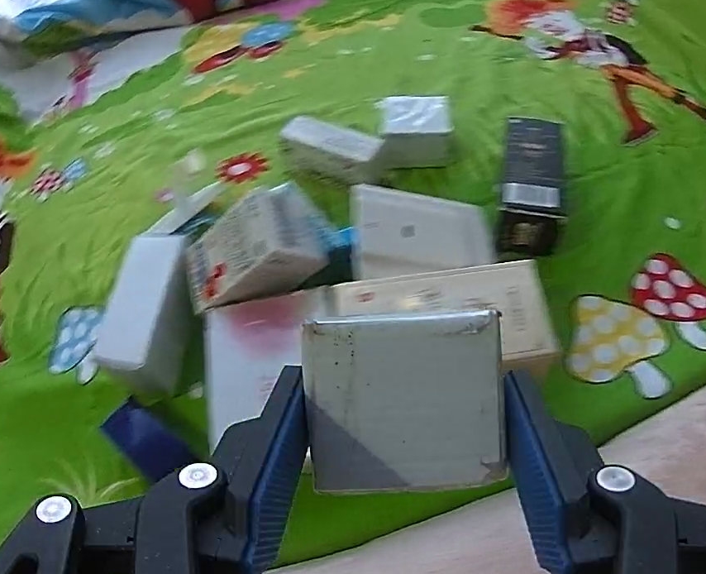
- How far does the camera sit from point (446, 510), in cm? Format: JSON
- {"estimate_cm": 22.7}
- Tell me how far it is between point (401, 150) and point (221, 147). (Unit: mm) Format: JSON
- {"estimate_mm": 150}
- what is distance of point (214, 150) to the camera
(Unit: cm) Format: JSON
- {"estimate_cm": 38.6}
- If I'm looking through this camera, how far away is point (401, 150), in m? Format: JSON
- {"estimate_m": 0.331}
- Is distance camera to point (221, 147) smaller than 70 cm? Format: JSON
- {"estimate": true}
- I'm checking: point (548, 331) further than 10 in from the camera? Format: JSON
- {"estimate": false}
